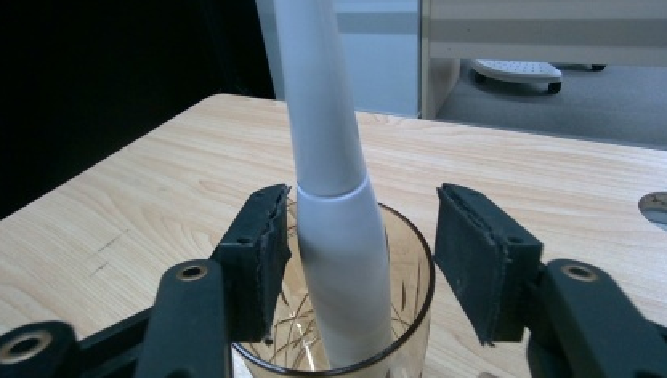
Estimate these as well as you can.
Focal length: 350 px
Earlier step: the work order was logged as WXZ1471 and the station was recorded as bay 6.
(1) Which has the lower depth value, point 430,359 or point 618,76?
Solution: point 430,359
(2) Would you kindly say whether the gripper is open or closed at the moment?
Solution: The gripper is open, with its two fingers apart.
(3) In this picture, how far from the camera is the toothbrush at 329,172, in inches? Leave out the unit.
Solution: 2.8
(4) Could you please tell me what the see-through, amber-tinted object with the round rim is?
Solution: A drinking glass
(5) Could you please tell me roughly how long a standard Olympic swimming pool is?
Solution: A standard Olympic swimming pool is 50 metres long.
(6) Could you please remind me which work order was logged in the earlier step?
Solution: WXZ1471
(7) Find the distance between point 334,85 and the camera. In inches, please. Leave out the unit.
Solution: 2.5
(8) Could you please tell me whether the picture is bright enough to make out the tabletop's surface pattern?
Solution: Yes, the tabletop is lit well enough for its wood grain to be seen.
